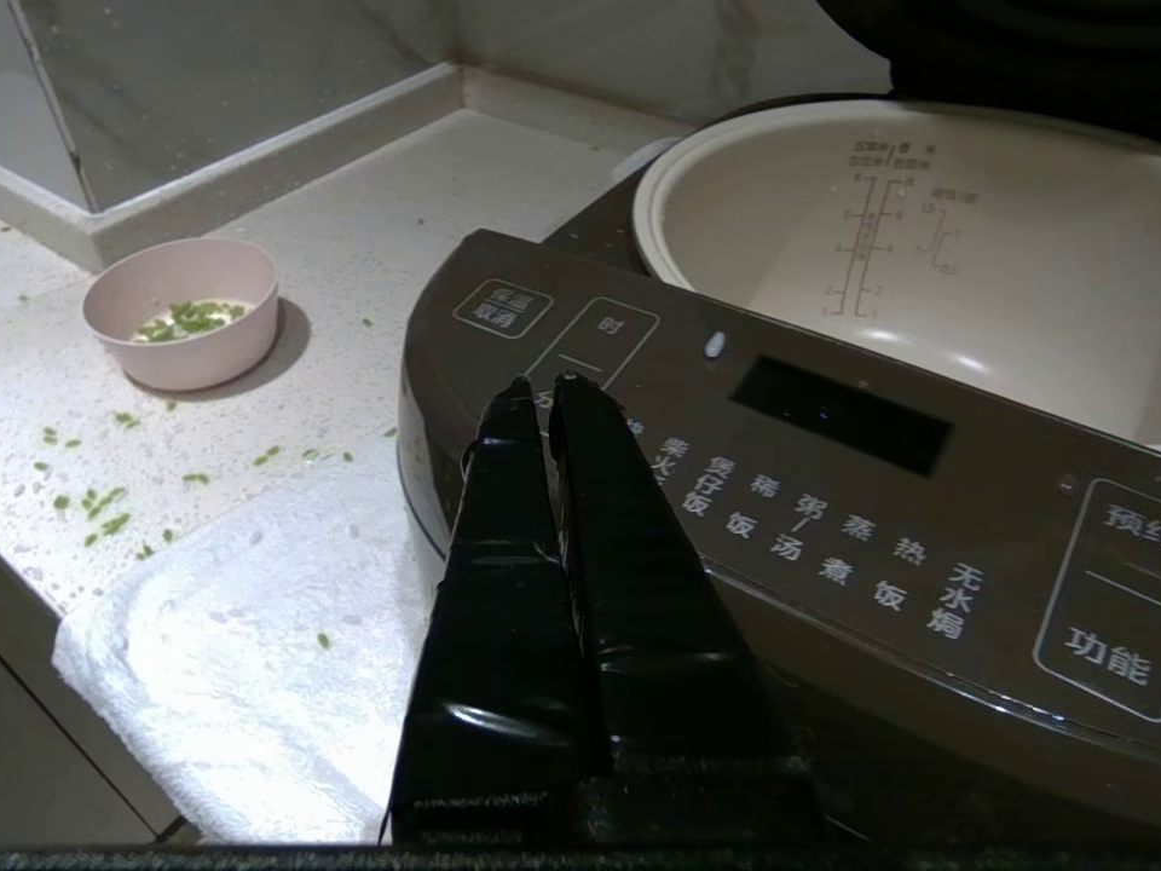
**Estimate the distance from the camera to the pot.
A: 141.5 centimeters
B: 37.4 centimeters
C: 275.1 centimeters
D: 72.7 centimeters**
B

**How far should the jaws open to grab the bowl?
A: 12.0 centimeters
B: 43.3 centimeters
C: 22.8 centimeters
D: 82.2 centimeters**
A

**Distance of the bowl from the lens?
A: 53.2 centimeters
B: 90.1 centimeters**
A

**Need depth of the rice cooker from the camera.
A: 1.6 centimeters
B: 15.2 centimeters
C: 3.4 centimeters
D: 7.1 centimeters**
B

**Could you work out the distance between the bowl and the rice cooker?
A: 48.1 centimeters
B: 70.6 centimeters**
A

